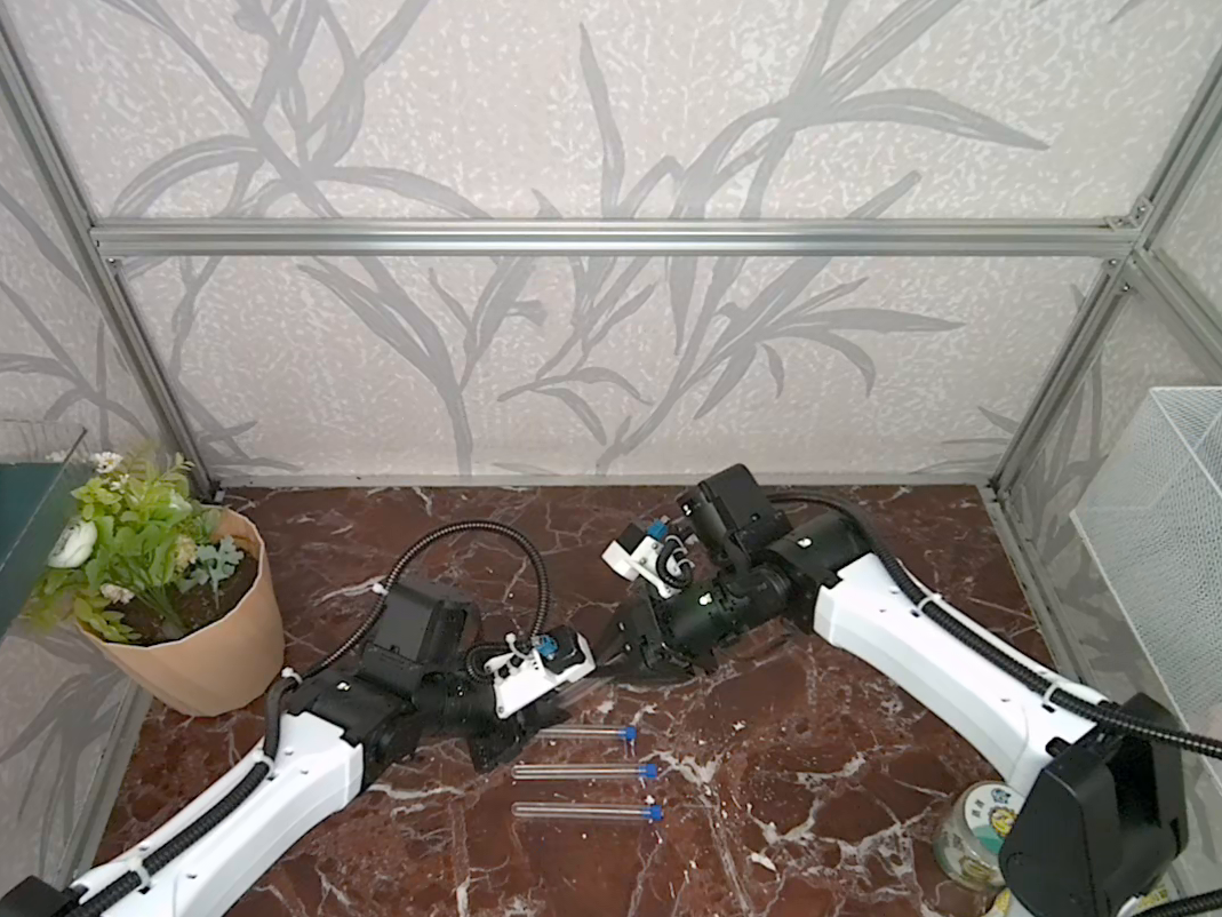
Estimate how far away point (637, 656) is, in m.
0.710
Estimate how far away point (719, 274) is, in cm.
102.2
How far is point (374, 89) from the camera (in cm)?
85.9
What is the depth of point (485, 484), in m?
1.245
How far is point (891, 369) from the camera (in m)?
1.130
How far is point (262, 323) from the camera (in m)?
1.067
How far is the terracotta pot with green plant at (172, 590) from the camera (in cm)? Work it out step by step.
Opposite edges: (124, 672), (220, 507)
Real size: about 19.9 cm
Apparent size = sqrt((220 - 124)^2 + (672 - 507)^2) = 191 px
Focal length: about 840 px
Distance from the camera = focal length * real size / apparent size = 840 * 19.9 / 191 = 87.5 cm
